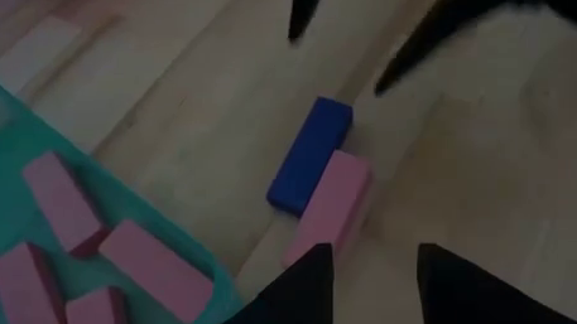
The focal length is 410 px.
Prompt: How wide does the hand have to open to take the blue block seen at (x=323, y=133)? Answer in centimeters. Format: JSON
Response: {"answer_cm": 2.4}

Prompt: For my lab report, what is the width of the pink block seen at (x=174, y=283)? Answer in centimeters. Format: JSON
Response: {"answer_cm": 2.3}

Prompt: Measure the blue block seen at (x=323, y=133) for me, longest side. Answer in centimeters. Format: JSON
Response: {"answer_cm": 7.5}

